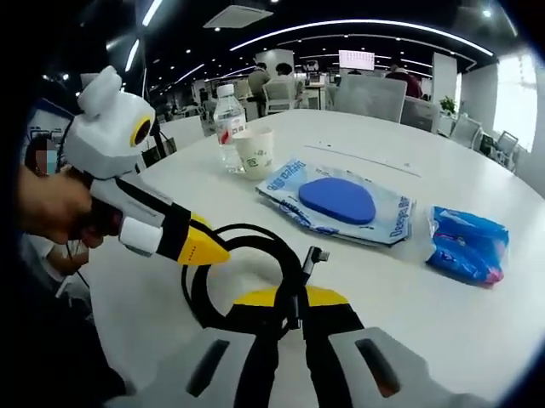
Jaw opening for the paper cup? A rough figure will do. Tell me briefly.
About 6 cm, judging by the image.
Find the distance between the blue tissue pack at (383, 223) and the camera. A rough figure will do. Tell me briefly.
21 cm from the camera.
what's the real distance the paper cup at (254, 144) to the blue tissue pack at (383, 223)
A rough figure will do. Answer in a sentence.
It comes to 23 cm.
